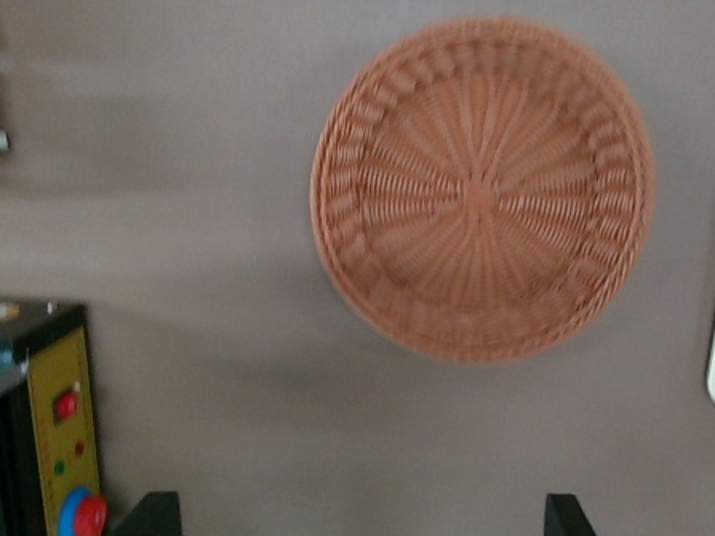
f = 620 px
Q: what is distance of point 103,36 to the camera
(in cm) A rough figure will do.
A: 58 cm
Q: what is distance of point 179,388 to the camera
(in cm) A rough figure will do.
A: 65 cm
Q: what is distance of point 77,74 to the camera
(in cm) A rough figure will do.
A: 59 cm
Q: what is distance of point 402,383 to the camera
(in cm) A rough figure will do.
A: 63 cm
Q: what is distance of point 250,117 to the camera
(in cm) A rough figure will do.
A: 59 cm
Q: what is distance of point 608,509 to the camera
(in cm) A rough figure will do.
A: 64 cm
